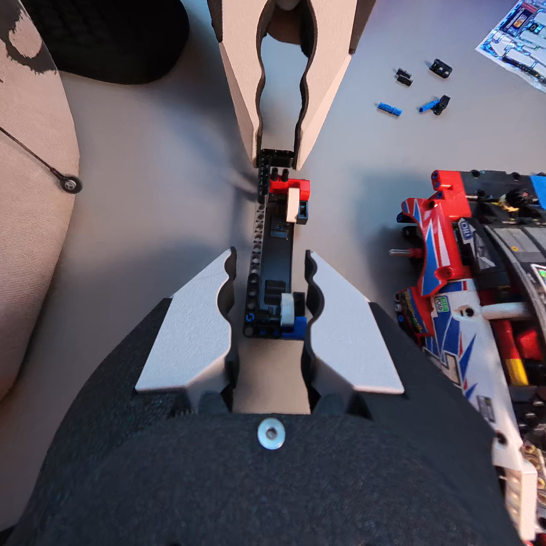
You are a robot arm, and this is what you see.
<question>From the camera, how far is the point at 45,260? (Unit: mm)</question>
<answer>151 mm</answer>
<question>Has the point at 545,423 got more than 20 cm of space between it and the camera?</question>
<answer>no</answer>
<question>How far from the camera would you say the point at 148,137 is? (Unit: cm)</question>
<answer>20.1 cm</answer>
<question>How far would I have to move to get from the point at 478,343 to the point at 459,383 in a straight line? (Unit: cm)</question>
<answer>2.6 cm</answer>
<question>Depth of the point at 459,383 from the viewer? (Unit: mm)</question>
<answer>133 mm</answer>
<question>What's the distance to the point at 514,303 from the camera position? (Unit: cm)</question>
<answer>12.2 cm</answer>
